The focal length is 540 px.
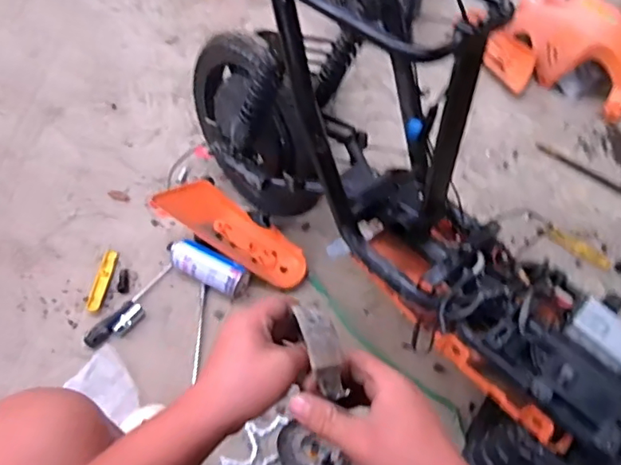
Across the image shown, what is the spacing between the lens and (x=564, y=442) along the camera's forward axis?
762 mm

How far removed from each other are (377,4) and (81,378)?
86.3 cm

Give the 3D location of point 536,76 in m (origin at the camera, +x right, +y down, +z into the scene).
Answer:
(0.666, -0.459, 1.599)

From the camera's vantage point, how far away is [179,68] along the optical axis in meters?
1.619

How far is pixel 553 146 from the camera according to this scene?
4.962 feet

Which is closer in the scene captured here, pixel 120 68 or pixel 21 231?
pixel 21 231

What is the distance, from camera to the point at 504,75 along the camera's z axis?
160.0 cm

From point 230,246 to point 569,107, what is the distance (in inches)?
42.50

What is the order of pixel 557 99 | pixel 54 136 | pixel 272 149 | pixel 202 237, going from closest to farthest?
pixel 272 149 < pixel 202 237 < pixel 54 136 < pixel 557 99

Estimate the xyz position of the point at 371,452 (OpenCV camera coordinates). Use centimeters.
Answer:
(4.2, 15.2, 37.3)

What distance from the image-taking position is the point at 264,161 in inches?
42.64

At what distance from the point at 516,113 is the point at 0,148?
4.600 feet

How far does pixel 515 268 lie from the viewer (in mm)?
887

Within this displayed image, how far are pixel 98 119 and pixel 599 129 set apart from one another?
1.398m

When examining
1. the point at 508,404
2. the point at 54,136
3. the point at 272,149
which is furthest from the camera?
the point at 54,136

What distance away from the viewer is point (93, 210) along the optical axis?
4.209ft

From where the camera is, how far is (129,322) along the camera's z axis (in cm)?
110.1

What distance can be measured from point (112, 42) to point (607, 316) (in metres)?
1.559

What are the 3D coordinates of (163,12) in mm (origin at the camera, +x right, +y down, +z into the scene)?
(-496, -741, 1814)

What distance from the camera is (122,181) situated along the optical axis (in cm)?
134.8

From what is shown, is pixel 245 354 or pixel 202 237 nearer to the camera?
pixel 245 354

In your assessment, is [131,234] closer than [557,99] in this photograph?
Yes

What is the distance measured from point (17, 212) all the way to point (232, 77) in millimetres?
611
